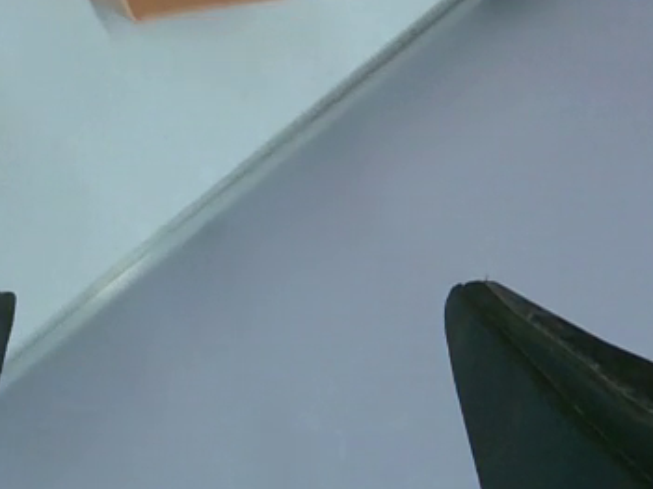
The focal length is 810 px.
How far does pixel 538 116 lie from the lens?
0.506 meters

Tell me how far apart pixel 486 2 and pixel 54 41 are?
12.71 inches

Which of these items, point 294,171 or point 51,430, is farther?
point 294,171

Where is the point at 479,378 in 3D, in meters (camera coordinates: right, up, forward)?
(0.024, -0.022, 0.137)

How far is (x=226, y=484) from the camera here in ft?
1.340

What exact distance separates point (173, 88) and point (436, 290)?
0.583ft

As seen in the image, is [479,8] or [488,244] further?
[479,8]

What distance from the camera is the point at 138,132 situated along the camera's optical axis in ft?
1.344

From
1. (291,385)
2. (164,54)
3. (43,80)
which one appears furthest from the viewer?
(291,385)

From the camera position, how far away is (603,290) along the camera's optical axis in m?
0.428

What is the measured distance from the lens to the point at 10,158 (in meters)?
0.369

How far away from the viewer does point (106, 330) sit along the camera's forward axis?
475 mm

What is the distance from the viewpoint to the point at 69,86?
14.57 inches

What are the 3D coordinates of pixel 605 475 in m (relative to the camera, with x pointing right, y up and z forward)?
(0.030, -0.025, 0.093)

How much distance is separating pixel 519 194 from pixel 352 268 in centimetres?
10.4

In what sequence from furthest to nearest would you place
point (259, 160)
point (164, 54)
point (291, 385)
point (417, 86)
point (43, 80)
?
1. point (417, 86)
2. point (259, 160)
3. point (291, 385)
4. point (164, 54)
5. point (43, 80)

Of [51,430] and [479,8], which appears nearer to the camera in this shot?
[51,430]

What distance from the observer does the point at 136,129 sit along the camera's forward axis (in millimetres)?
409

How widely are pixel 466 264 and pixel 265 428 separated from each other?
0.459 ft

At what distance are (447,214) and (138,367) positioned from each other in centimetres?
19.8

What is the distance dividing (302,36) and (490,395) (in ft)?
1.155

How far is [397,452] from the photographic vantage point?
1.310 ft

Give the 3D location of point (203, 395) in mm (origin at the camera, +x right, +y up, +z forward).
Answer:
(-68, -82, 441)
